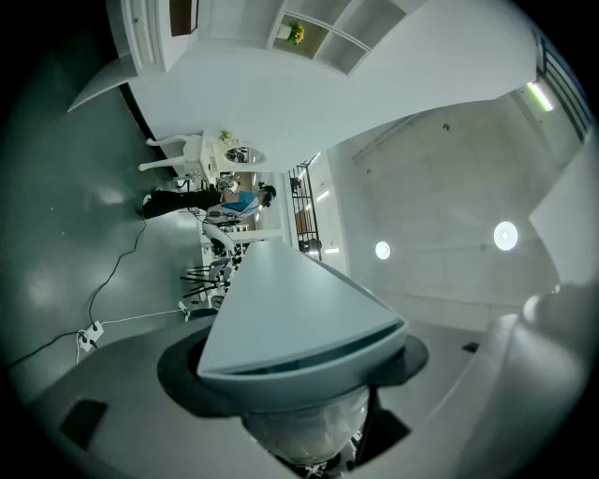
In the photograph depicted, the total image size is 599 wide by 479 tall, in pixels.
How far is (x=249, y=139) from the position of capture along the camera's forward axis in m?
1.635

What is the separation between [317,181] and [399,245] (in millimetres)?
3720

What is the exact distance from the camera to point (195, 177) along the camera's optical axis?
149.0cm

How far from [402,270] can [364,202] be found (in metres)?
2.522

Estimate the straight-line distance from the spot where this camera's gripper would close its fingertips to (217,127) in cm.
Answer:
206.5

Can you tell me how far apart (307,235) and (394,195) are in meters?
3.048

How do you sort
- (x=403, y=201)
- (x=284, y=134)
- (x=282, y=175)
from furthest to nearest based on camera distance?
(x=282, y=175)
(x=403, y=201)
(x=284, y=134)

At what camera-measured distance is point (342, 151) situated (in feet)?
15.854

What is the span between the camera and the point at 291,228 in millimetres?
4402

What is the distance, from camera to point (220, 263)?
2.473 meters

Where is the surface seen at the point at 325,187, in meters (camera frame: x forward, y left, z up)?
(5.305, -1.034, 2.142)

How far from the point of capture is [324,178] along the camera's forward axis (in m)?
5.259

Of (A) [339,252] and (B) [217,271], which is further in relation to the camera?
(A) [339,252]

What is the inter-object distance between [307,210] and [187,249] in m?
3.901

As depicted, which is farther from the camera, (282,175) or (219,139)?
(282,175)

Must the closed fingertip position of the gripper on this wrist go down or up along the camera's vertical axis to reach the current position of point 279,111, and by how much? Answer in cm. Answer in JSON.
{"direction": "up", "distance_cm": 149.0}

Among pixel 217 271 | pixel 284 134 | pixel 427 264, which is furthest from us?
pixel 427 264

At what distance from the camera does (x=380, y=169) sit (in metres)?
3.856

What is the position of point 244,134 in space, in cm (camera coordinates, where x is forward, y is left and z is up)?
(150.8, 69.9, 139.7)

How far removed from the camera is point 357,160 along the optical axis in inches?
179.83

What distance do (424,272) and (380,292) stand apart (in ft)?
5.231

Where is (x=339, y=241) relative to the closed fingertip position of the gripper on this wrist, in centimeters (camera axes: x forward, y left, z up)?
(506.0, -149.9, 5.8)

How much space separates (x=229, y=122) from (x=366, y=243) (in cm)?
476.0

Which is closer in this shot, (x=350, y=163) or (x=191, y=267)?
(x=191, y=267)

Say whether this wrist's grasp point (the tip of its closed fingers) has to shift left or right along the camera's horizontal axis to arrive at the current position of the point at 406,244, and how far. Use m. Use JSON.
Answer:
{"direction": "right", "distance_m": 2.992}

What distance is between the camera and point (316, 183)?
5.305 meters

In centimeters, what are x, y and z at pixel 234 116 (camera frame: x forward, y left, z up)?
(117.3, 70.7, 138.2)
